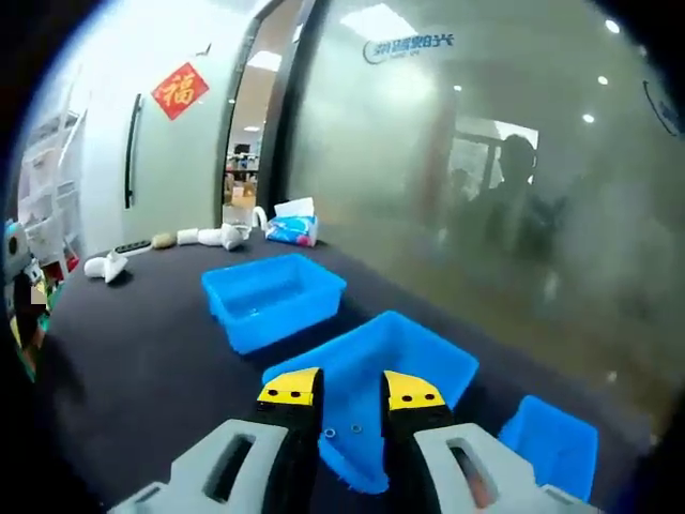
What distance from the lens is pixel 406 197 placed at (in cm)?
41.4

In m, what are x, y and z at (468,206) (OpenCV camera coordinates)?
(0.191, -0.096, 0.332)

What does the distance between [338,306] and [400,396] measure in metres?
0.23

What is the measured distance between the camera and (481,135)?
0.927ft

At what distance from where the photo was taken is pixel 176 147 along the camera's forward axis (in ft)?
3.31

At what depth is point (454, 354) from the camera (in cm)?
19.7

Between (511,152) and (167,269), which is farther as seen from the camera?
(167,269)

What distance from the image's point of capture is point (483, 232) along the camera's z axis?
32.4cm

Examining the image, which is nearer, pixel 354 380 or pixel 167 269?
pixel 354 380

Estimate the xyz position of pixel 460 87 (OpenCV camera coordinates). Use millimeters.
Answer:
(190, -312, 275)

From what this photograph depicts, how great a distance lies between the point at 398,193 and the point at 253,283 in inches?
12.23

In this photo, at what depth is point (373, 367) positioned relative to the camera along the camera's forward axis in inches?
9.06

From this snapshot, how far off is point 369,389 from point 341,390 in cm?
2.9

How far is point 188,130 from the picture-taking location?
1.01 meters

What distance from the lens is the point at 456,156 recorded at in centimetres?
32.5

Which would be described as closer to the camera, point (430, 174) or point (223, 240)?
point (430, 174)

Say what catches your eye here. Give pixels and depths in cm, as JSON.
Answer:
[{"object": "tissue pack", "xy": [292, 228], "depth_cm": 51.5}]

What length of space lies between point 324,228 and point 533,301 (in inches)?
20.24
